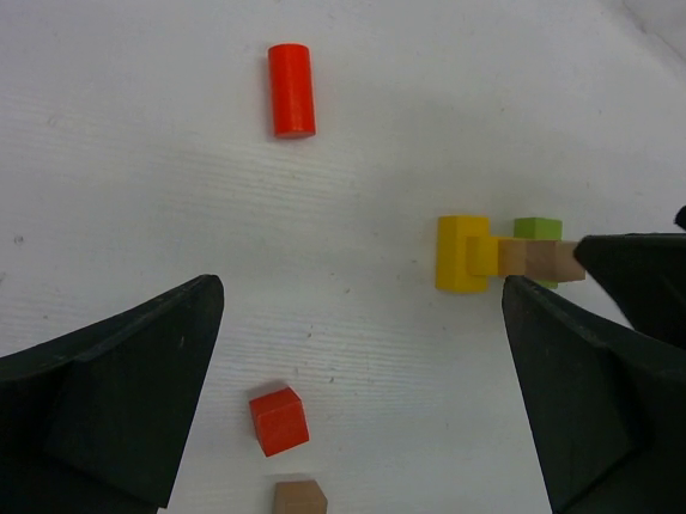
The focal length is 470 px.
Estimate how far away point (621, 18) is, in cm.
40.2
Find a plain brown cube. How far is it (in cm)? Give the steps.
Position in the image: (295, 496)
Endpoints: (274, 497), (325, 497)
Size in the image = 325 - 274 = 51 px
Real size ≈ 2.9 cm
Distance from the camera = focal length × real size / size in the image = 470 × 2.9 / 51 = 26.7 cm
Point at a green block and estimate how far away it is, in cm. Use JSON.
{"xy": [528, 227], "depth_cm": 33.6}
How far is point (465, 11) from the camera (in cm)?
33.4
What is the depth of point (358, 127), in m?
0.30
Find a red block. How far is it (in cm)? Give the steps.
Position in the image: (278, 411)
Endpoints: (270, 394), (289, 447)
Size in the image = √((289 - 270)² + (447 - 394)²) = 56 px
Real size ≈ 3.0 cm
Distance from the camera = focal length × real size / size in the image = 470 × 3.0 / 56 = 25.2 cm
